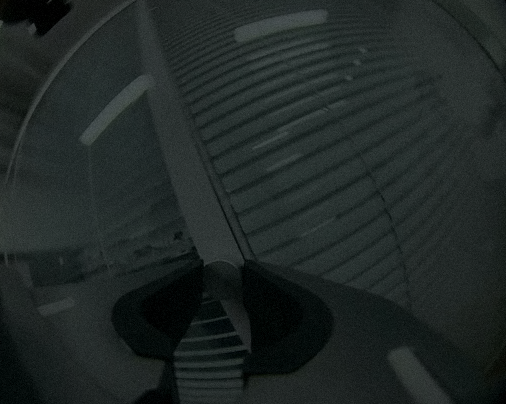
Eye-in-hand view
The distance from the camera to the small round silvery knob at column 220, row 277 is 0.098 m.
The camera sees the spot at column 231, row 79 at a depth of 0.151 m.
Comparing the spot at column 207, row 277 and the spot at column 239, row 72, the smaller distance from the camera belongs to the spot at column 207, row 277.
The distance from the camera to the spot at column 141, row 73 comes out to 0.170 m.
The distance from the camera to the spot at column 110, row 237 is 0.160 m.
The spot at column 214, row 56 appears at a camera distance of 0.154 m.
